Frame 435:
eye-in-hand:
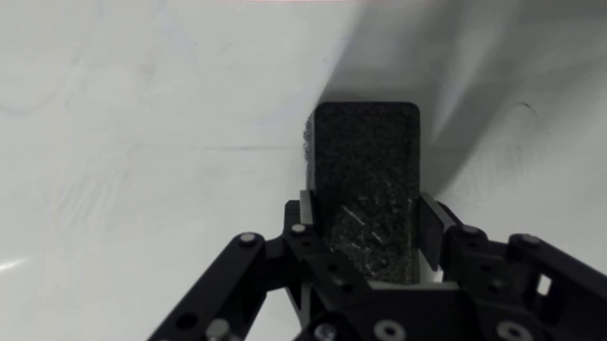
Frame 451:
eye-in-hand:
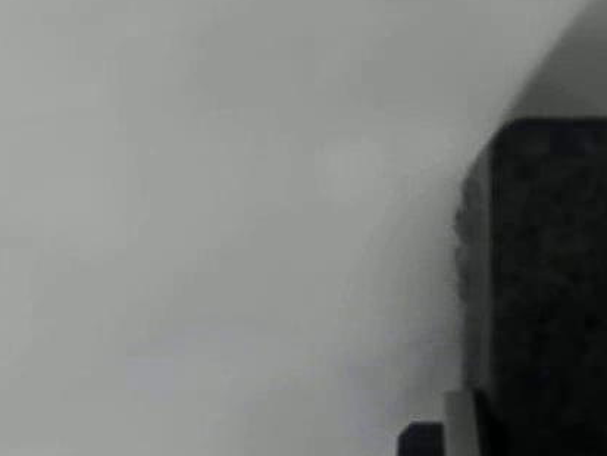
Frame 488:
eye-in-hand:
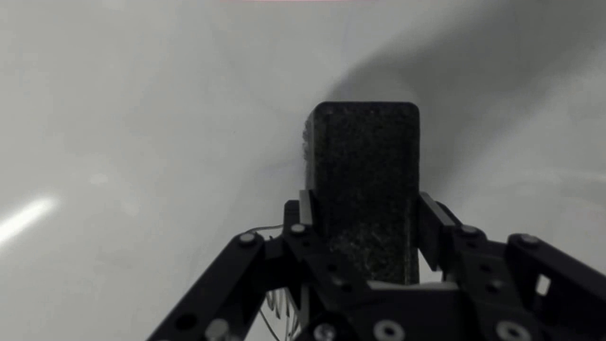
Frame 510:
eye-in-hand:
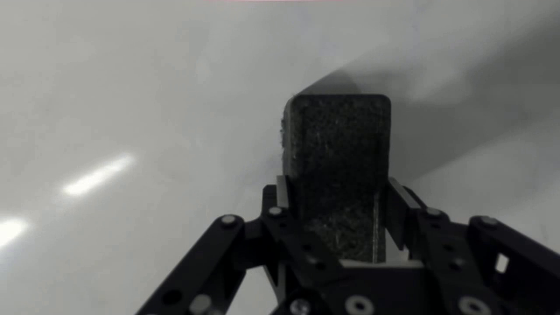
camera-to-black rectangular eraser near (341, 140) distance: 15 centimetres
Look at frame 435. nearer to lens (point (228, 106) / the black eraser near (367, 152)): the black eraser near (367, 152)
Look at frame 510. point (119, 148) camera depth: 16 centimetres
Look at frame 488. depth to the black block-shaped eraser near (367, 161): 15 centimetres
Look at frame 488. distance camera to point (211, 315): 8 centimetres
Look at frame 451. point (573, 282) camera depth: 15 centimetres
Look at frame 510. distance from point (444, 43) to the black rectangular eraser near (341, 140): 9 centimetres
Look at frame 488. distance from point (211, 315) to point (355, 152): 10 centimetres
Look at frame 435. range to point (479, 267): 9 centimetres
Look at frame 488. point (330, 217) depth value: 15 centimetres
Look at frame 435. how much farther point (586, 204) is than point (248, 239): 6 centimetres
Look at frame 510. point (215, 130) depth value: 17 centimetres
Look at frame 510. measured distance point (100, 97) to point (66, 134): 3 centimetres
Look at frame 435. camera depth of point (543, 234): 18 centimetres
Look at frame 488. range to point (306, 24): 21 centimetres
